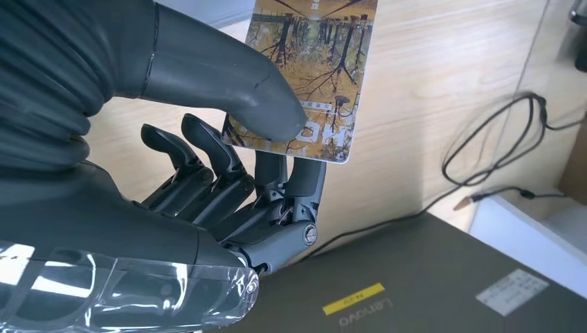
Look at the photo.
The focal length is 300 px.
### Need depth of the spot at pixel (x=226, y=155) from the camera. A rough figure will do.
around 16 centimeters

